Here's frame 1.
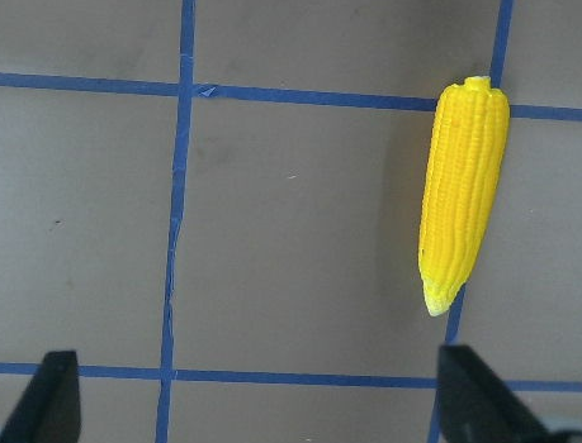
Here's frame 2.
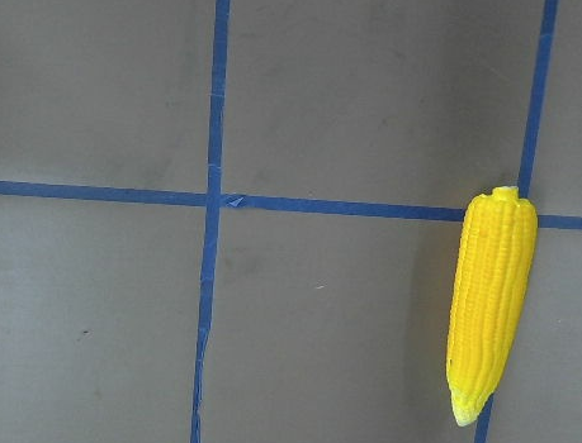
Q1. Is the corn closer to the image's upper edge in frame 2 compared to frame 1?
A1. no

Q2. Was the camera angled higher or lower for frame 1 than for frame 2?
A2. lower

